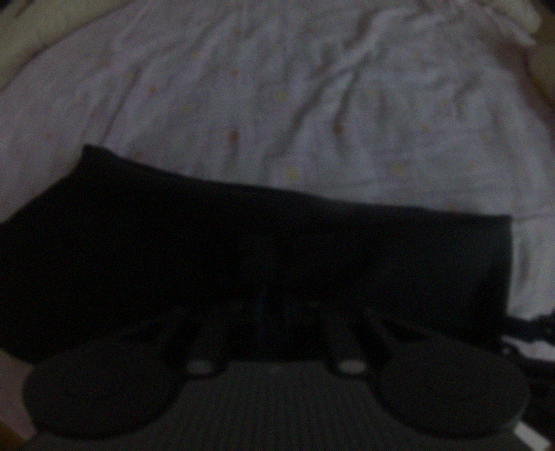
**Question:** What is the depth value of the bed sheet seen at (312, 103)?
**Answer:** ~20.8 cm.

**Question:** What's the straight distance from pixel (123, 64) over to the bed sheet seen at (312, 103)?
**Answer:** ~25.5 cm.

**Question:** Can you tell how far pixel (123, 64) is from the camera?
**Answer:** ~23.8 cm.

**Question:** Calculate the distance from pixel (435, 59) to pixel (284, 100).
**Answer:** ~22.6 cm.

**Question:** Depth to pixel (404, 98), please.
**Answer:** ~20.9 cm.

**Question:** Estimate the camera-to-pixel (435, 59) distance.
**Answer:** ~22.9 cm.

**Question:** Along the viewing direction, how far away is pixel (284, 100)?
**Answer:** ~21.0 cm.

